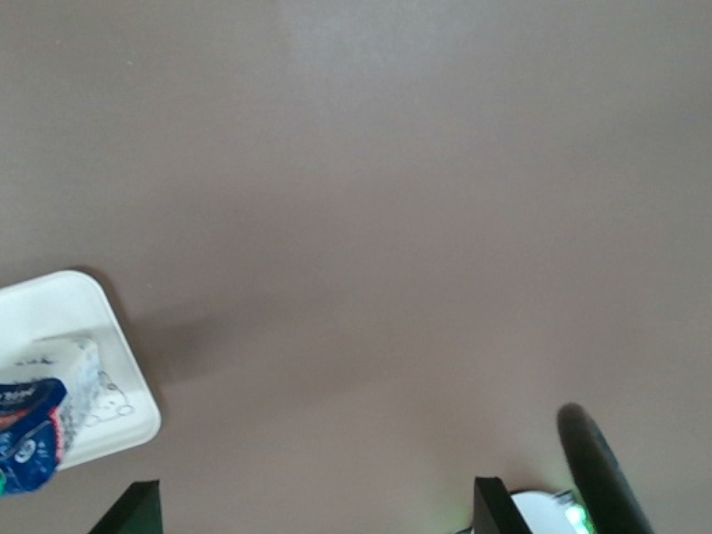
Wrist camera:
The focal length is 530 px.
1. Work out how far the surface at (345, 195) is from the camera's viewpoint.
58.0 cm
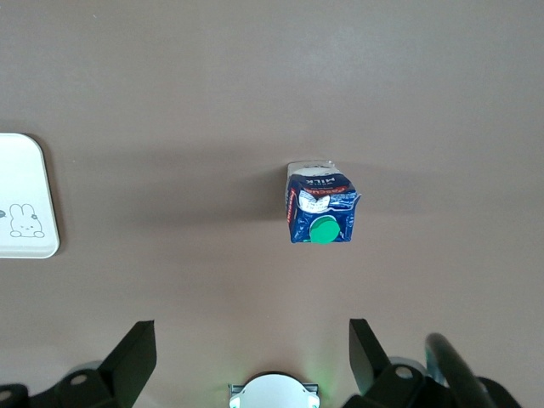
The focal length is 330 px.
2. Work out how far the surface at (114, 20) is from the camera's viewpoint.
47.9 cm
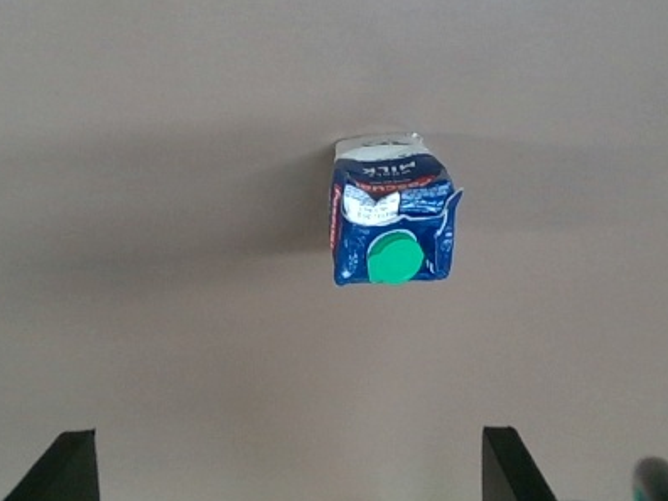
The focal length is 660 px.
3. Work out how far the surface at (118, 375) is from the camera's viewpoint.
64.2 cm
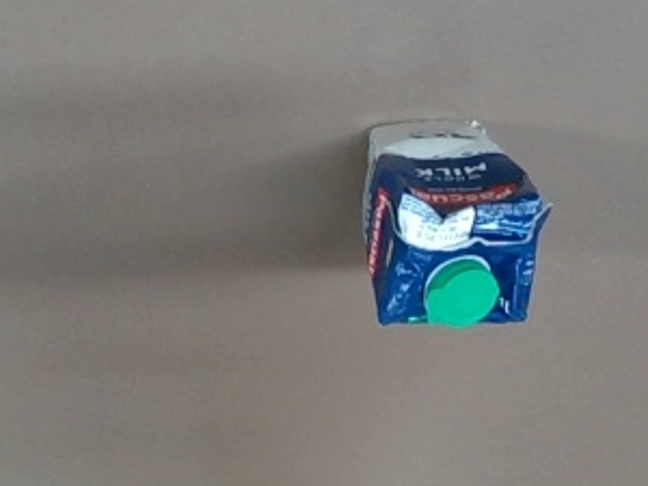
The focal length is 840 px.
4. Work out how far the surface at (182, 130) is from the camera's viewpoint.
55.4 cm
